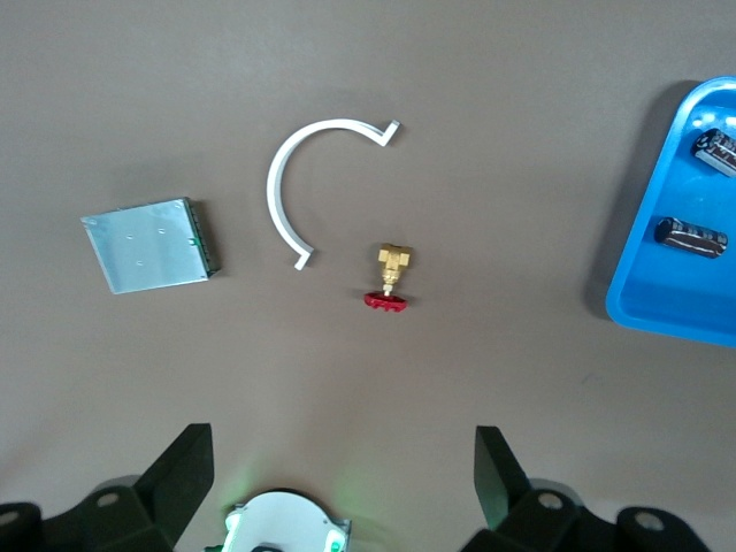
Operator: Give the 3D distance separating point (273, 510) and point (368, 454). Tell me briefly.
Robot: The direct distance between point (273, 510) and point (368, 454) works out to 169 mm.
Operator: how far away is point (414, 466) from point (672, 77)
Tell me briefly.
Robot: In the real scene, point (672, 77) and point (414, 466) are separated by 563 mm, point to point.
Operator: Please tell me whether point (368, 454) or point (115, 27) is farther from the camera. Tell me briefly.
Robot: Seen from the camera, of point (368, 454) and point (115, 27) the further one is point (368, 454).
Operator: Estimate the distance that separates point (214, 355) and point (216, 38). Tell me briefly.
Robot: The actual distance between point (214, 355) and point (216, 38) is close to 389 mm.
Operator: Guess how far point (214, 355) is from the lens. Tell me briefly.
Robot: Point (214, 355) lies at roughly 608 mm from the camera.
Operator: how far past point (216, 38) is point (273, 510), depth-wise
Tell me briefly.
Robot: Measured from the camera, point (273, 510) sits behind point (216, 38) by 190 mm.
